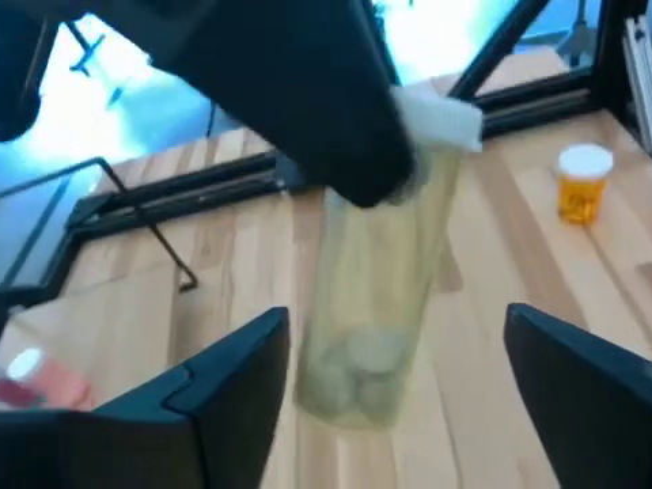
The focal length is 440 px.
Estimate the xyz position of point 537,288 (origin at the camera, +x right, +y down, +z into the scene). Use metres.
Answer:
(0.192, 0.040, 0.386)

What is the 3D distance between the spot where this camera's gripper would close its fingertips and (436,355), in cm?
28.7

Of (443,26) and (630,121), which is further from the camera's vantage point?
(443,26)

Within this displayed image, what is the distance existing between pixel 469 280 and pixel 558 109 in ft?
0.904

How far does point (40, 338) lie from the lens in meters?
0.469

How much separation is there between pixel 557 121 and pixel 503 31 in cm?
14.4

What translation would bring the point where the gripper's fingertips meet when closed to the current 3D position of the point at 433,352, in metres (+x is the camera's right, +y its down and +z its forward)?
(0.076, 0.074, 0.268)

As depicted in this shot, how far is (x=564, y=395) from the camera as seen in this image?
3.05 inches

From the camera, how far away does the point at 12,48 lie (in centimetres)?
12.2

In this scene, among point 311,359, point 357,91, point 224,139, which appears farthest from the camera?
point 224,139

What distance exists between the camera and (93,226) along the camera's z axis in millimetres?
638

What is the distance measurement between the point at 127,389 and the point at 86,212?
359 mm

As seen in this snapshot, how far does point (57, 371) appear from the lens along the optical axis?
0.380m

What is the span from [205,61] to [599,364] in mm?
78

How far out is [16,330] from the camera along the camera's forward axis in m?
0.488

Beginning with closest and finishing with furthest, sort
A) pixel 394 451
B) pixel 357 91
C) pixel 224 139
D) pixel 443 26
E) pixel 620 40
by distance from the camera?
1. pixel 357 91
2. pixel 394 451
3. pixel 620 40
4. pixel 224 139
5. pixel 443 26

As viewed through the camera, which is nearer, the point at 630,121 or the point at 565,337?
the point at 565,337

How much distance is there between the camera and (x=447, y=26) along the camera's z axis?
8.220 feet

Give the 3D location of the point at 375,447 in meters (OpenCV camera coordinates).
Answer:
(0.039, 0.158, 0.338)

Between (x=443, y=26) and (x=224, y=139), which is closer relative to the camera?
(x=224, y=139)

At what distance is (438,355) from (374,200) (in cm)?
32.9

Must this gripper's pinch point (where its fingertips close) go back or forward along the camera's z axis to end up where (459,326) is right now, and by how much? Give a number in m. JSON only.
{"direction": "forward", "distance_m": 0.276}

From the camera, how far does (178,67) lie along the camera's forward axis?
6.6 centimetres

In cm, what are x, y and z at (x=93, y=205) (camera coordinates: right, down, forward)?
(-33.8, -5.6, 66.3)

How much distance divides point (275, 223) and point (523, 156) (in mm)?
310

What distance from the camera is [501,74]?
0.628m

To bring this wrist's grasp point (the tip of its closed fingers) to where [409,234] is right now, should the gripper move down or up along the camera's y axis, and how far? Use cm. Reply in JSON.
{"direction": "up", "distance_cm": 2.2}
